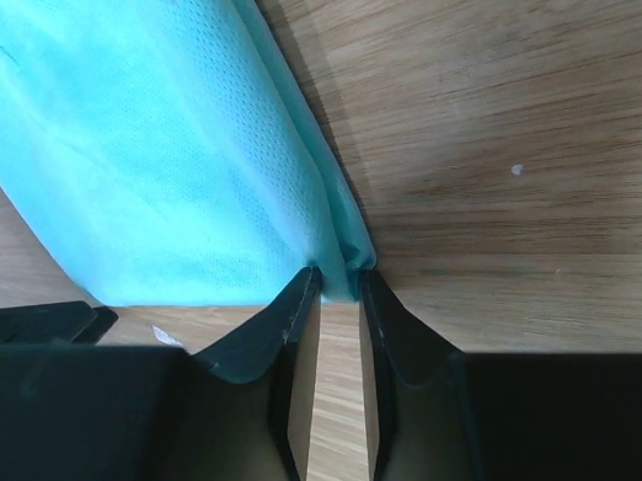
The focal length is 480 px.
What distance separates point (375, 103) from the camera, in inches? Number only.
4.7

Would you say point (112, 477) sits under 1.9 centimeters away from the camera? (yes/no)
No

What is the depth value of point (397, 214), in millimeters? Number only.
132

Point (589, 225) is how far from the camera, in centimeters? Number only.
10.0

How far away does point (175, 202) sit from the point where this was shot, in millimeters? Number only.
177

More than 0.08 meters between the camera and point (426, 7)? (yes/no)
Yes

